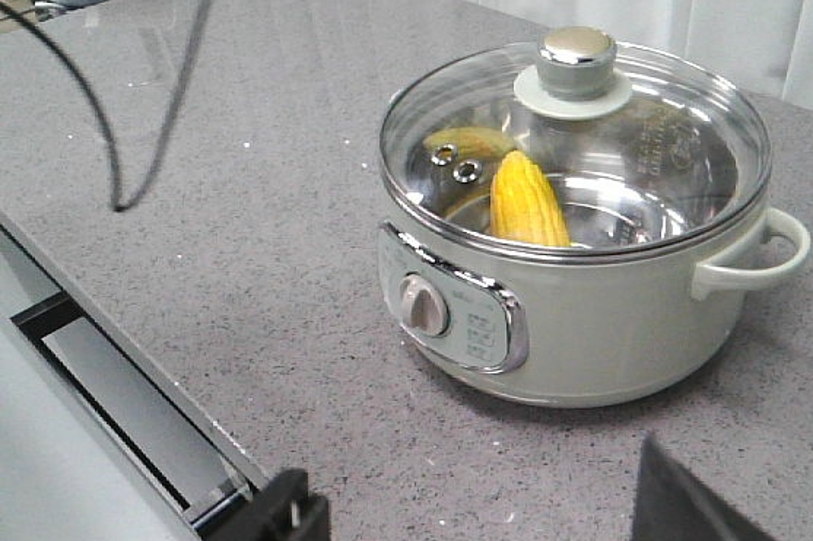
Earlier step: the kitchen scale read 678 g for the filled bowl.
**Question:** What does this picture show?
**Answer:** A pale electric cooking pot with a glass lid and a yellow corn-like item inside sits on a speckled grey countertop, with dark gripper tips at the bottom edge.

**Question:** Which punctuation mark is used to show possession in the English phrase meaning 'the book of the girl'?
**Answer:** An apostrophe

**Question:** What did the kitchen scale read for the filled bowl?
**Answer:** 678 g

**Question:** Tell me whether the yellow corn at column 526, row 201 is left or right of the end effector.
**Answer:** right

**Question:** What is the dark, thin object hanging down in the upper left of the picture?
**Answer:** It looks like a dark cable or cord hanging in a loop.

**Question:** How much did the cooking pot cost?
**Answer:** The photo doesn't show what the pot cost, so I can't tell.

